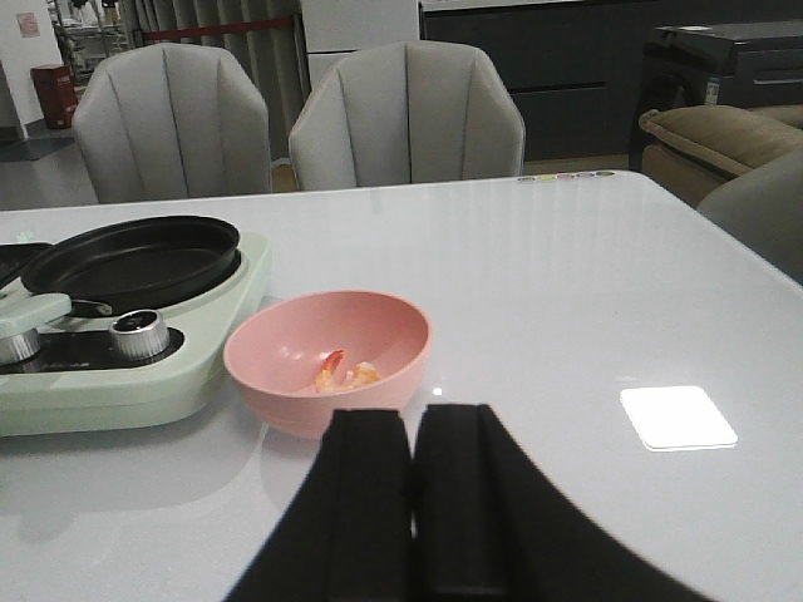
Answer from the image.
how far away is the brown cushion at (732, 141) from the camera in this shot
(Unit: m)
The camera's distance to the brown cushion at (732, 141) comes out to 1.311 m.

